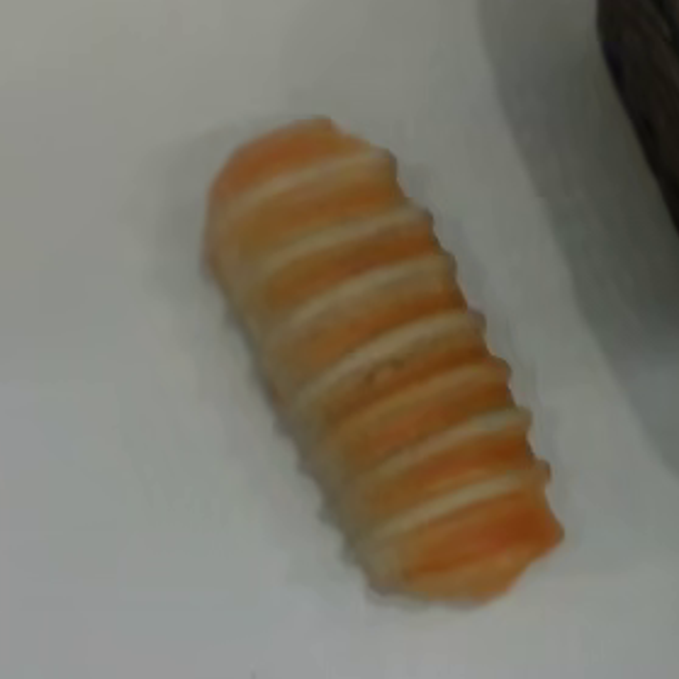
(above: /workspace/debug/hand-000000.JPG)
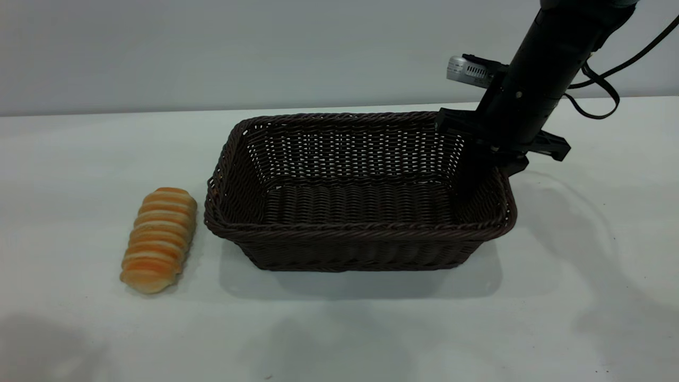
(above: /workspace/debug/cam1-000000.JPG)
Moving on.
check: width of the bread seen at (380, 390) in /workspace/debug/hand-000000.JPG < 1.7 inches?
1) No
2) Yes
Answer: 1) No
